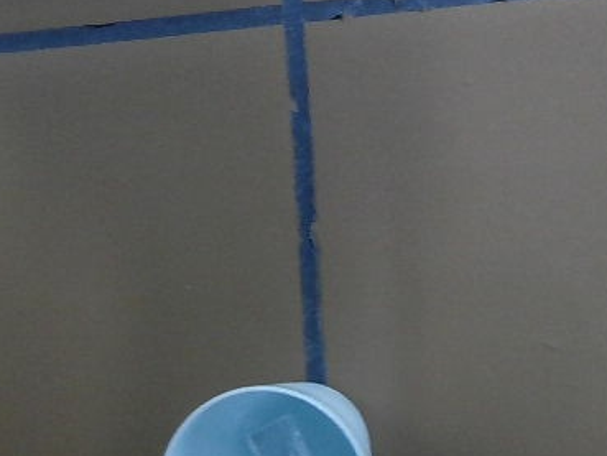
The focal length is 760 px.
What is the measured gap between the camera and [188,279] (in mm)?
367

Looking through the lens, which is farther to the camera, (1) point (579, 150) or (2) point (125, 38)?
(2) point (125, 38)

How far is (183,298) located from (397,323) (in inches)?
4.02

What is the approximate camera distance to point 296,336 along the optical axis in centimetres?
35.6

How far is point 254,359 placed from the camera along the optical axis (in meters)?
0.359

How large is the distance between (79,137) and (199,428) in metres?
0.167

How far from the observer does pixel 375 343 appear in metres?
0.349

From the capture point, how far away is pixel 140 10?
0.379 meters

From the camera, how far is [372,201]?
0.353 metres

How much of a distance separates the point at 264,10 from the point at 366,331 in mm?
160

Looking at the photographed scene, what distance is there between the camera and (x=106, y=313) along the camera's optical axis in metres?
0.374

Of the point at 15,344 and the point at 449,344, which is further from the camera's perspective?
the point at 15,344

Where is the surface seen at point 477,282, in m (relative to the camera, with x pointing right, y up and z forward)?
(0.079, -0.025, 0.341)

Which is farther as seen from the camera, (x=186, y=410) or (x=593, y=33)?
(x=186, y=410)

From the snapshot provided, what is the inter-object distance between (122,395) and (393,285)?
13.9 centimetres

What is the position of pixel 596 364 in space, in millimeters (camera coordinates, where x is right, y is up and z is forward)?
(130, -61, 329)

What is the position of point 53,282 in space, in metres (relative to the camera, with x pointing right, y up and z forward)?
(-0.120, -0.026, 0.380)

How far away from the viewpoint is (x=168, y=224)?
371mm

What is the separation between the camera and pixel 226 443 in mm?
322

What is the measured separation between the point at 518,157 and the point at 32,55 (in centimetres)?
24.2

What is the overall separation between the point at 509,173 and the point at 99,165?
19.6cm
